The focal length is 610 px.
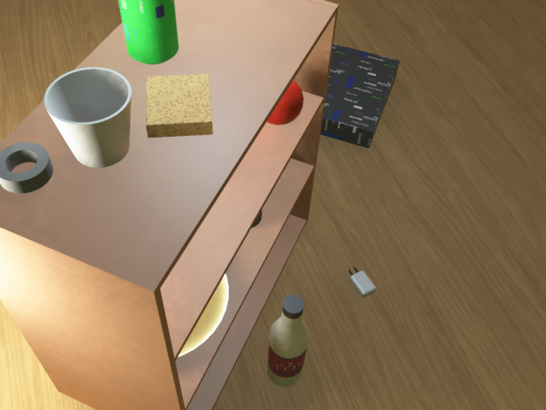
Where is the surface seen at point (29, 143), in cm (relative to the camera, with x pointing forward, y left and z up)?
(63.7, 25.5, 6.4)

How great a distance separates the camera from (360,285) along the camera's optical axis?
1.131m

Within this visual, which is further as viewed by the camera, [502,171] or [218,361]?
[502,171]

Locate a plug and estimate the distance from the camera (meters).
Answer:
(362, 283), 1.135 meters

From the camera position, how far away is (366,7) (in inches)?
67.53

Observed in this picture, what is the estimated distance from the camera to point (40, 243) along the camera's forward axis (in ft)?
1.911

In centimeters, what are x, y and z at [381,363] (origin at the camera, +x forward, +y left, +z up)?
(105.4, -18.9, -27.6)

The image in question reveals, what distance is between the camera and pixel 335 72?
1451 millimetres

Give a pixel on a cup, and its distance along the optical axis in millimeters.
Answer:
(92, 104), 656 millimeters

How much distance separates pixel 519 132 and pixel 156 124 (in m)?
1.043

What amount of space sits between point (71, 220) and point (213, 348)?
35.2cm

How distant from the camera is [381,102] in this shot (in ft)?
4.569

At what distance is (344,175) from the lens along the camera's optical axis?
1.320 metres

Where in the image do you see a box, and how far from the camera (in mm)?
(178, 106), 680 mm

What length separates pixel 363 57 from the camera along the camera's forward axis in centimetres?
149.2

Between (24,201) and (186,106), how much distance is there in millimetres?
199

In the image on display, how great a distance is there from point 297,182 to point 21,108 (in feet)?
2.410

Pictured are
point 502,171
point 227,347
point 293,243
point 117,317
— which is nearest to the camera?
point 117,317

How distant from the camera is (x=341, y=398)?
1.014 m
